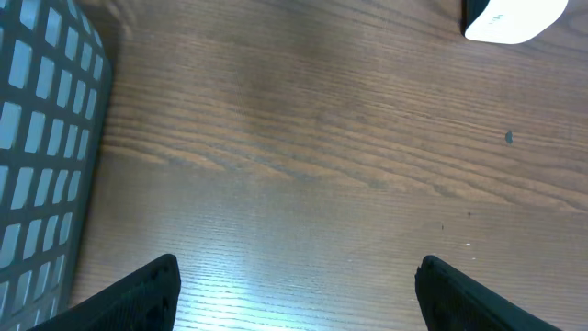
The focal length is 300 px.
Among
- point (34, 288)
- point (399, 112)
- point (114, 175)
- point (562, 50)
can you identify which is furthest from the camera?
point (562, 50)

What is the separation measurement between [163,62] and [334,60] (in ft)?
0.625

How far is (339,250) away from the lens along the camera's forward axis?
1.087ft

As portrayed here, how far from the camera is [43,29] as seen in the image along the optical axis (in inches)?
7.38

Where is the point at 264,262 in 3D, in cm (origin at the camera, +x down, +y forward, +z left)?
(10.4, 32.1, 3.4)

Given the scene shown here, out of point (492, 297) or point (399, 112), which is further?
point (399, 112)

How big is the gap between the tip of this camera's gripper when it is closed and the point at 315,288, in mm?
252

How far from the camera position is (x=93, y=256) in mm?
301

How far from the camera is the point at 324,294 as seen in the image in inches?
12.84

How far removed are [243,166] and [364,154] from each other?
0.136m

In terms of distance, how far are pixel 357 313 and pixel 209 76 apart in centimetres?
30.9

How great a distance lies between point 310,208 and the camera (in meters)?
0.331

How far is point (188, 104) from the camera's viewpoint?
32.3 centimetres

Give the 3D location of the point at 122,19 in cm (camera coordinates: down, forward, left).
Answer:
(-15.9, 32.0, 18.8)

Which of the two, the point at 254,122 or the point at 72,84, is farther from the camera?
the point at 254,122

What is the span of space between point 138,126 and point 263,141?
0.435ft

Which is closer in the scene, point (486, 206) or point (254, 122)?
point (254, 122)

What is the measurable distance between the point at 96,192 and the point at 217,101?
156 mm

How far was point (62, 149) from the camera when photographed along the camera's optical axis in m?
0.224

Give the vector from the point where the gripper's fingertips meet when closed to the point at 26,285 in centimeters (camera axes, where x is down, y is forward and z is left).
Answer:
(5.0, 11.2, 18.9)

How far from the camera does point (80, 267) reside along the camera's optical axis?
29.9cm

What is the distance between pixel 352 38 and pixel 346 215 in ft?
0.679

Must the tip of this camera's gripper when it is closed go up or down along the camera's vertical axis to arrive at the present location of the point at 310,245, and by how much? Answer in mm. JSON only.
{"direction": "down", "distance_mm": 54}

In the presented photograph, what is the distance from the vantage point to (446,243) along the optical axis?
0.347m

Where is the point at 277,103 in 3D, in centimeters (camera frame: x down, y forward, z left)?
(-7.0, 33.5, 2.0)

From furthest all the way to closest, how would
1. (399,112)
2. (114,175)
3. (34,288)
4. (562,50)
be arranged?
(562,50) > (399,112) > (114,175) > (34,288)

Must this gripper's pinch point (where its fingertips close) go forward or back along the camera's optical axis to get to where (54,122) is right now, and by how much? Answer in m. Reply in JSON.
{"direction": "forward", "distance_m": 0.114}
